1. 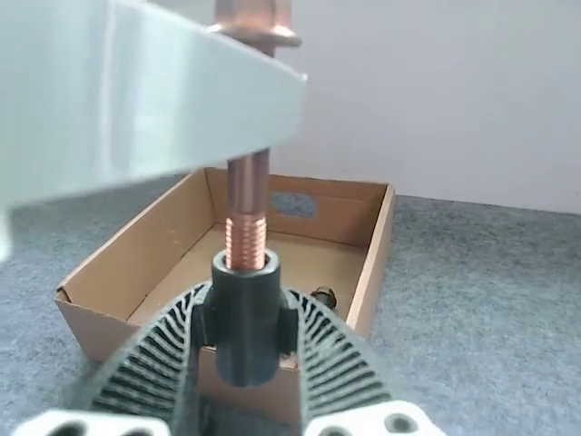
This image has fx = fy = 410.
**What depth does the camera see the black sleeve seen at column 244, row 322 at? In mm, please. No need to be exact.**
107 mm.

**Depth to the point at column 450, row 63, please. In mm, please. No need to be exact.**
393 mm.

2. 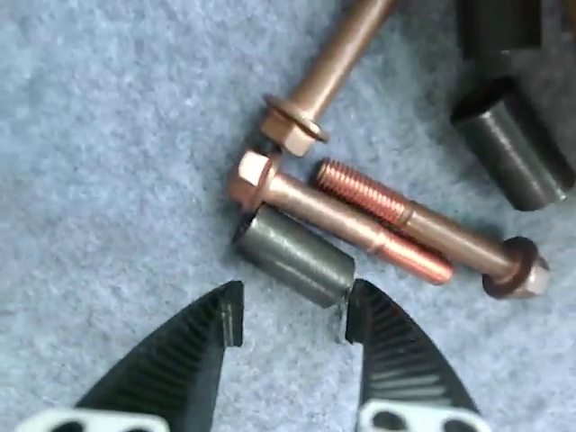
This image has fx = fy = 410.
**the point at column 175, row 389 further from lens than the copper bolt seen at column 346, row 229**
No.

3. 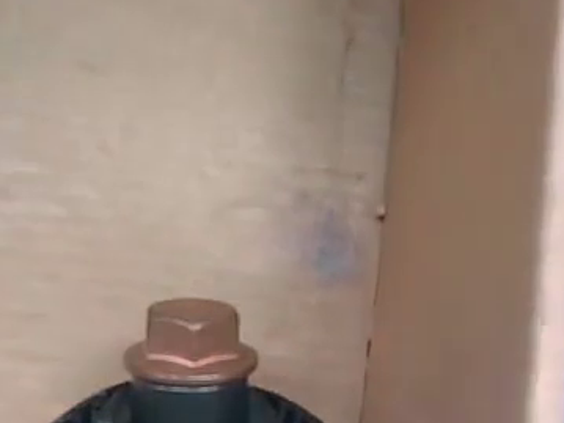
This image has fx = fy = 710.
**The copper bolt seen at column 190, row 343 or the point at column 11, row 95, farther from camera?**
The point at column 11, row 95.

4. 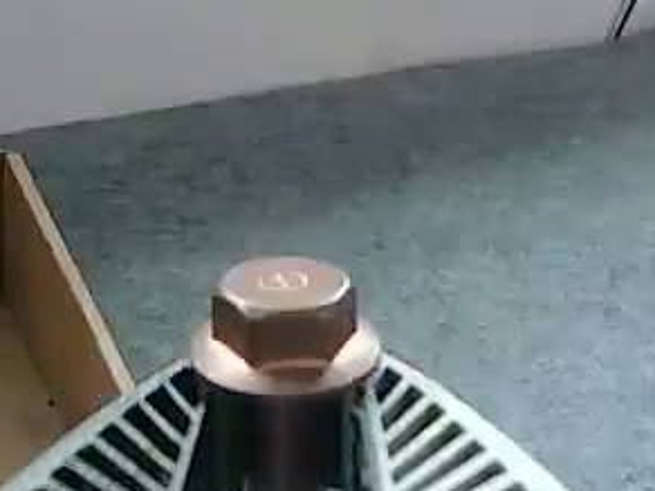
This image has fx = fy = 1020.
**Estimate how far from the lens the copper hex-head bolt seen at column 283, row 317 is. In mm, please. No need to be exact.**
115 mm.

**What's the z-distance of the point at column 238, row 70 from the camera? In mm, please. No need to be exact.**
587 mm.

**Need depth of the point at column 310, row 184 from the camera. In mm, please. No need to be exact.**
509 mm.

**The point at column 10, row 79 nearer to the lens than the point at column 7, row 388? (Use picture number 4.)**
No.

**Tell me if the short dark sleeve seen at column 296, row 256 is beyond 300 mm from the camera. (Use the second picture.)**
No.

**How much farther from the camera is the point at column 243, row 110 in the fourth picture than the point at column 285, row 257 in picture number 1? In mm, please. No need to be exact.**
145 mm.

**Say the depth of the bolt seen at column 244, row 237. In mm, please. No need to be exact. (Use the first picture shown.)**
104 mm.

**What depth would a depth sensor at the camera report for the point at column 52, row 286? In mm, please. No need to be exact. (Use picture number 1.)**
407 mm.

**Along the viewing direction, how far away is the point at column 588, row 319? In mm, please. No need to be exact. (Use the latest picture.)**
472 mm.

